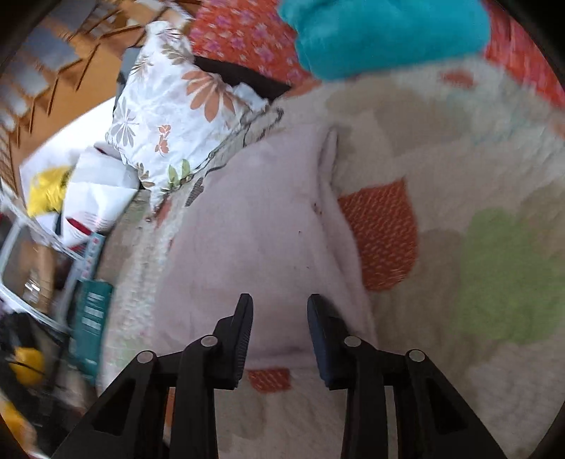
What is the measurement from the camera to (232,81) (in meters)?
0.394

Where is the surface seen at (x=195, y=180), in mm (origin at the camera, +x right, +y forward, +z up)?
(-193, 458, 143)

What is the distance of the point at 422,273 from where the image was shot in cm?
11.2

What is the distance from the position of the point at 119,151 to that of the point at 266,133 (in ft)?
1.830

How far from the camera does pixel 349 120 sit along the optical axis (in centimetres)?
22.3

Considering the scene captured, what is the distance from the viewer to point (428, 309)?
9.9 cm

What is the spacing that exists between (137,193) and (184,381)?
0.890 metres

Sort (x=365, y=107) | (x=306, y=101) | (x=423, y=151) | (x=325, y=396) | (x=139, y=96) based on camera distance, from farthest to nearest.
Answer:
(x=139, y=96) > (x=306, y=101) > (x=365, y=107) > (x=423, y=151) > (x=325, y=396)

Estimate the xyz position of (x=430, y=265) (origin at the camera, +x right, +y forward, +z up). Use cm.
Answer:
(9.4, 11.0, -1.4)

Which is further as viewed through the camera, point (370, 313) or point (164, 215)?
point (164, 215)

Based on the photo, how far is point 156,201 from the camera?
0.539 meters

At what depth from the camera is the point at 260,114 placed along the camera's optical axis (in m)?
0.387

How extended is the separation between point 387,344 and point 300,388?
0.210 feet

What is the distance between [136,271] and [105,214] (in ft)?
1.363

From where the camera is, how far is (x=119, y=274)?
0.559 m

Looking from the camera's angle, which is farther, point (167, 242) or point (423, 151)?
point (167, 242)

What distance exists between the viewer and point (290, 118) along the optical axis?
0.998ft

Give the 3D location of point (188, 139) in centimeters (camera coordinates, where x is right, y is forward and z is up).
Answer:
(-20.7, 42.4, 23.6)

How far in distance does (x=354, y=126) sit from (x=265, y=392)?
275 mm

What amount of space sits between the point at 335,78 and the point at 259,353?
389mm

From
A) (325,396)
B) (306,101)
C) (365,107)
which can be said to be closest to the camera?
(325,396)

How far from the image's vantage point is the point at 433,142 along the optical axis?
0.471ft

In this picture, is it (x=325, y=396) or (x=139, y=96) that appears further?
(x=139, y=96)
